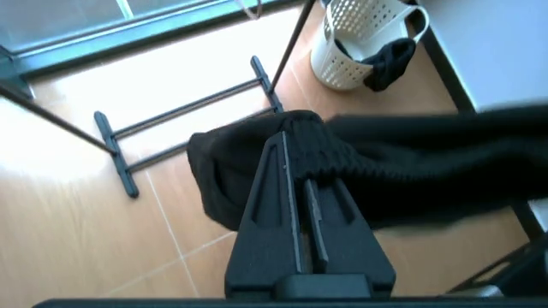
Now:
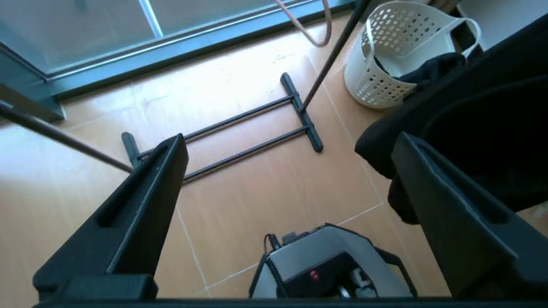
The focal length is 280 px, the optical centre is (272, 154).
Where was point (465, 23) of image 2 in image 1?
[418, 10]
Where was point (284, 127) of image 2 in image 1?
[254, 107]
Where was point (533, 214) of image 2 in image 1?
hidden
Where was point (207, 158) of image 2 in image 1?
[180, 136]
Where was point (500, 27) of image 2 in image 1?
[450, 16]
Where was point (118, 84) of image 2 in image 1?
[88, 64]
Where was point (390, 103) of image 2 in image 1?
[352, 85]
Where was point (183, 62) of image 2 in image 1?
[154, 43]
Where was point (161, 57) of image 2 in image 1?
[131, 38]
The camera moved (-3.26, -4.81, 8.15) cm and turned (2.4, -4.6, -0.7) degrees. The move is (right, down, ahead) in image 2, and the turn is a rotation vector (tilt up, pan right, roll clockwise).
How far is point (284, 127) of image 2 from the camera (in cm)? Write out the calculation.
Same point in image 1: (254, 107)
Lens distortion: small
Corrected for the turn = (254, 107) rotated by (-2.4, 4.6, 0.7) degrees = (277, 119)
Disparity in y = 119 - 127 = -8 px, too small to triangulate
Depth by eye: about 126.0 cm
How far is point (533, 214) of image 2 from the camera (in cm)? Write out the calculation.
Same point in image 1: hidden, so can't triangulate
Depth by eye: about 132.5 cm
